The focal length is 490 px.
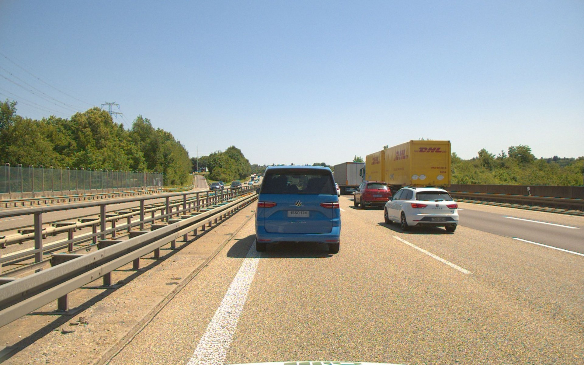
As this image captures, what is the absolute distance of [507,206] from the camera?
32029 millimetres

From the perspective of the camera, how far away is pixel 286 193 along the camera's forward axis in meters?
10.3

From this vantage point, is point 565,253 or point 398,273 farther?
point 565,253

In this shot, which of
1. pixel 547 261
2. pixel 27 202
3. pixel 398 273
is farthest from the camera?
pixel 27 202

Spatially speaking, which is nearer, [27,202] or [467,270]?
[467,270]

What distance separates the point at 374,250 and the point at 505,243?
159 inches

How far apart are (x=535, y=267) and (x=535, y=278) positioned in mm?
1191

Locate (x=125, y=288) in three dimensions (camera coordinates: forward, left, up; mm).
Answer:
(6560, 2289, -1391)

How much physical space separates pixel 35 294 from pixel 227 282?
3642 mm

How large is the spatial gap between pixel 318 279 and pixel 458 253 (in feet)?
15.1

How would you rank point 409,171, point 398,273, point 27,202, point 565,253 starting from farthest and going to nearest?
point 27,202
point 409,171
point 565,253
point 398,273

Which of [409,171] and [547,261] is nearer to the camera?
[547,261]

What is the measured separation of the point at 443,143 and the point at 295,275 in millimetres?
24250

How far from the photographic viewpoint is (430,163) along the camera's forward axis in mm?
30320

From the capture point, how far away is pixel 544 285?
7.59 m

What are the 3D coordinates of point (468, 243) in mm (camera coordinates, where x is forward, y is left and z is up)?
(12851, -4507, -1592)

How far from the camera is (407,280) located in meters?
7.81

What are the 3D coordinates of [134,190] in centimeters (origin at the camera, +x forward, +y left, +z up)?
(7850, 2591, -167)

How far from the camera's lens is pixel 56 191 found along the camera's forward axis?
2024 inches

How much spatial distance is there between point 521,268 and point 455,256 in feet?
5.11

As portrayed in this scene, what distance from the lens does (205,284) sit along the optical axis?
7.42 meters

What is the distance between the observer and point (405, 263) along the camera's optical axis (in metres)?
9.49

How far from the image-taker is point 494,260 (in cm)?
1010
